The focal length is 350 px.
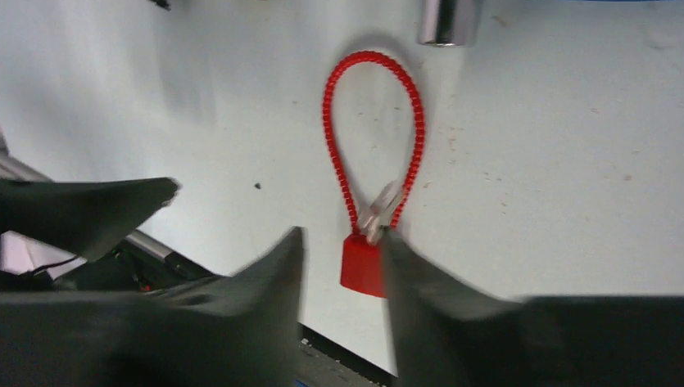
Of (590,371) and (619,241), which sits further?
(619,241)

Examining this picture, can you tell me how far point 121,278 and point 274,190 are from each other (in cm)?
23.9

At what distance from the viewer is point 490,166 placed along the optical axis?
6.71 inches

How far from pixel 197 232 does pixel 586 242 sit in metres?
0.290

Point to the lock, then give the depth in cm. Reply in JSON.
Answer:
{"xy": [363, 266], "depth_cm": 20.9}

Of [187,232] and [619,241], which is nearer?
[619,241]

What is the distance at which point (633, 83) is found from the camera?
5.21 inches

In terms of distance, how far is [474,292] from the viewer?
0.270ft

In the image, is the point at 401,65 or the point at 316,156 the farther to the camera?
the point at 316,156

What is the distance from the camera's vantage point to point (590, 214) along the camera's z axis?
6.17 inches

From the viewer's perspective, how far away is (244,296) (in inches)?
3.02

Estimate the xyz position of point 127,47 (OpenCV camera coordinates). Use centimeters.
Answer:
(-16.5, -11.2, 26.9)

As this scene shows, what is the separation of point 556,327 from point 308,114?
19.2cm

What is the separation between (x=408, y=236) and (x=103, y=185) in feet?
0.614

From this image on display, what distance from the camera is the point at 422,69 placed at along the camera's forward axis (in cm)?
16.9

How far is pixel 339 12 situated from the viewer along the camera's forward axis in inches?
7.00

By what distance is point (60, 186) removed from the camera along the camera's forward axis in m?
0.204

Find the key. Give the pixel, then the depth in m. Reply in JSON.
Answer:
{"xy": [383, 204], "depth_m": 0.209}

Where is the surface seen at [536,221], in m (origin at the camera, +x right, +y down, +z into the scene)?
(0.094, 0.013, 0.170)
